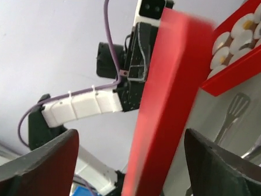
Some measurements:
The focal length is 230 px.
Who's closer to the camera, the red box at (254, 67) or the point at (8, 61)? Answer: red box at (254, 67)
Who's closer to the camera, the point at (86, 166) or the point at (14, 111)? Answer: point at (86, 166)
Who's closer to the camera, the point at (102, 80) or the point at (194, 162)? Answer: point at (194, 162)
